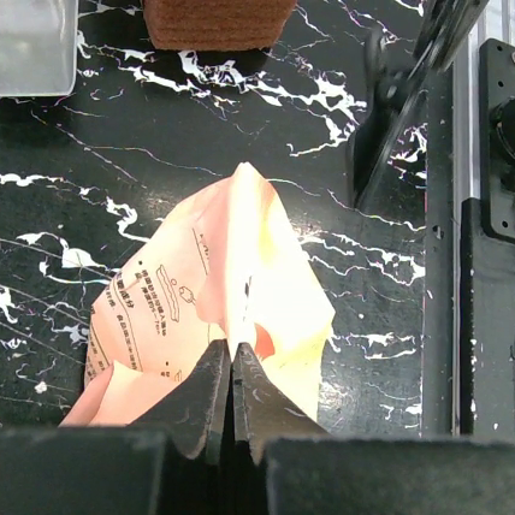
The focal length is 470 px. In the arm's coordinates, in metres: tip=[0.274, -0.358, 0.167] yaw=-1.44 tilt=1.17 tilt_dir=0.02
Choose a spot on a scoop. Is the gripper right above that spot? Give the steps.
Scoop: at (19, 42)
Where the gripper would land: (165, 391)
Error right in the picture ≈ -0.111 m
Error up in the picture ≈ 0.219 m
Picture right, in the arm's axes = (cos(yaw), sin(yaw)) = (cos(-1.44), sin(-1.44)) = (0.130, -0.991)
Picture up, in the arm's axes = (-sin(yaw), cos(yaw)) = (0.991, 0.130)
Move = error right × picture right + error up × picture up = -0.111 × (0.130, -0.991) + 0.219 × (0.991, 0.130) = (0.203, 0.138) m
Goal = tip + move = (0.274, -0.358) + (0.203, 0.138) = (0.477, -0.220) m
Distance to move = √(0.203² + 0.138²) = 0.245 m
Lined up (within 0.02 m)? 0.245 ≥ 0.02, so no
